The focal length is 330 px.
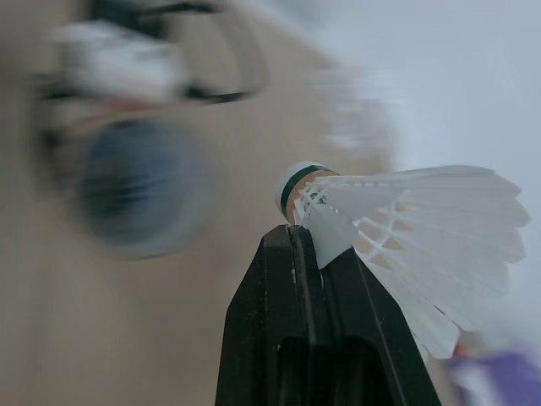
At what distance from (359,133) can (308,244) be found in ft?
1.709

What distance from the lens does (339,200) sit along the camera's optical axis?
94 mm

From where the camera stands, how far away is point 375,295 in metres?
0.064

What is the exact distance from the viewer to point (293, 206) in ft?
0.357

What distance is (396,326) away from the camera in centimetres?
6.0

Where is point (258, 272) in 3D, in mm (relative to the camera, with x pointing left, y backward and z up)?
(3, -70, -14)

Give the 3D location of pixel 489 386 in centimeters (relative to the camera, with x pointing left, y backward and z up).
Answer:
(-28.7, -43.2, -23.9)

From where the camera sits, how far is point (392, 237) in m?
0.125

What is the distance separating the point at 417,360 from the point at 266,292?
2.9 cm

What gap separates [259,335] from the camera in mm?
58

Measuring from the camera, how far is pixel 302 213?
100 mm

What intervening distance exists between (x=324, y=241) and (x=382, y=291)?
1.7cm

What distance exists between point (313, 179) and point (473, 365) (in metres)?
0.494

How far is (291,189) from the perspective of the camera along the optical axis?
0.374 feet

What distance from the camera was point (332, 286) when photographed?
0.064 meters

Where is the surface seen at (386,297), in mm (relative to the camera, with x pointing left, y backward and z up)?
(-22, -64, -18)
